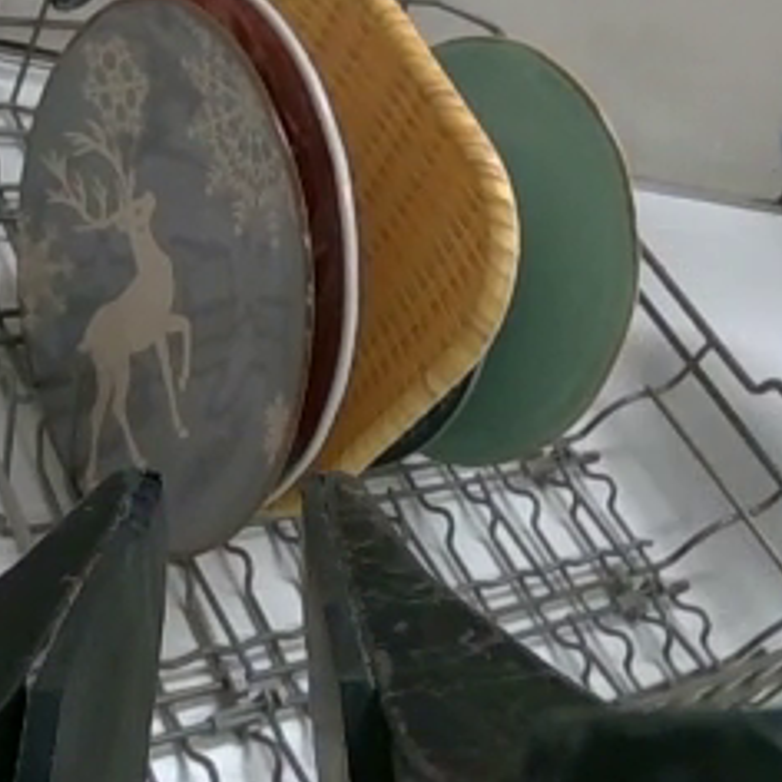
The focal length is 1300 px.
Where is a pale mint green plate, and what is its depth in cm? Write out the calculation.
Location: (574, 299)
Edges: (527, 451), (540, 53)
Size in the image = sqrt((540 - 527)^2 + (451 - 53)^2) = 398 px
Actual size ≈ 17.1 cm
Distance = focal length * actual size / size in the image = 1300 * 17.1 / 398 = 55.9 cm
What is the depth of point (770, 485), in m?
0.759
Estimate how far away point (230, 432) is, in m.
0.450
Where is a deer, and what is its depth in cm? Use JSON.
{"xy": [130, 323], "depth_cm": 48.9}
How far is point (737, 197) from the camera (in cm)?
103.6
